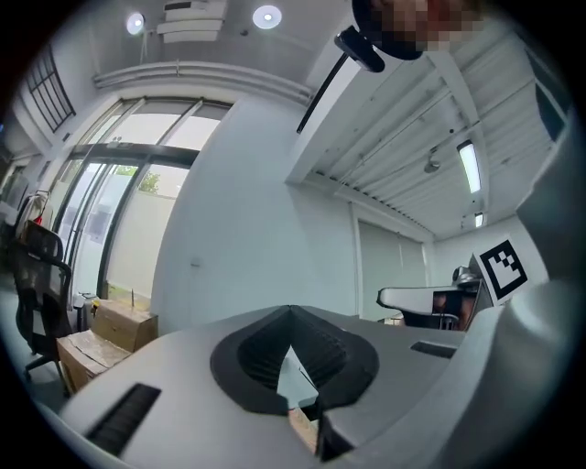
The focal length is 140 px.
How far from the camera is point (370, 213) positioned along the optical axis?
2.479 m

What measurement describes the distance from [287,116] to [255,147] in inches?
53.46

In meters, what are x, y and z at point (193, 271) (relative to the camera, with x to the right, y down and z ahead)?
(-0.906, 0.339, 1.086)

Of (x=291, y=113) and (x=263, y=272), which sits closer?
(x=263, y=272)

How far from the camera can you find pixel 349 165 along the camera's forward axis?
1743mm

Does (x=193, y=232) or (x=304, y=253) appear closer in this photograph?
(x=193, y=232)

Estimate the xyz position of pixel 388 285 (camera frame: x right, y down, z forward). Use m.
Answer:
(1.919, 1.020, 2.365)

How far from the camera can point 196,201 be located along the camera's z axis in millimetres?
1259

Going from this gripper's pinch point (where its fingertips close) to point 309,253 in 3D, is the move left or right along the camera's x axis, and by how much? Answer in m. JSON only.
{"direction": "right", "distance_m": 0.181}

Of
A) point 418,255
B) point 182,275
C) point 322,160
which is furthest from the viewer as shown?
point 418,255

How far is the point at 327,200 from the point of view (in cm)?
199.6

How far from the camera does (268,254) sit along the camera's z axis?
1414 mm

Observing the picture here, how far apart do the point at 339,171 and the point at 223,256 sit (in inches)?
73.95

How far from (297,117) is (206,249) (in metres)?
3.083

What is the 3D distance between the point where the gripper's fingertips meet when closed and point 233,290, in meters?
1.294

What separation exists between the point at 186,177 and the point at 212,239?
814mm

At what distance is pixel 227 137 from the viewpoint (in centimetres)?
163.6

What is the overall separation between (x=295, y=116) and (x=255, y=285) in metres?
3.269

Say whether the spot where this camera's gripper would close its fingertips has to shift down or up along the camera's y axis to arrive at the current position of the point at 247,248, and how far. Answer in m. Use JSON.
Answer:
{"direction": "down", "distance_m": 0.088}

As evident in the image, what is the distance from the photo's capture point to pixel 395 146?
129.6 cm

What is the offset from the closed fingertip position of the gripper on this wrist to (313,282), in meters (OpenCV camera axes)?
(0.227, 0.494, 1.409)

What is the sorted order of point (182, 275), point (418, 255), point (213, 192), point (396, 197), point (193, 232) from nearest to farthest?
point (182, 275) < point (193, 232) < point (213, 192) < point (396, 197) < point (418, 255)

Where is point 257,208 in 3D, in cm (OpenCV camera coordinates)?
(-39.5, -29.4, 151.3)

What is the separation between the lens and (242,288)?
121.5cm

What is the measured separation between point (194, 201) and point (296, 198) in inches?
47.06

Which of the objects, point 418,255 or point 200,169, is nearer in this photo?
point 200,169

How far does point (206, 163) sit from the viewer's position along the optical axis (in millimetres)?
1415
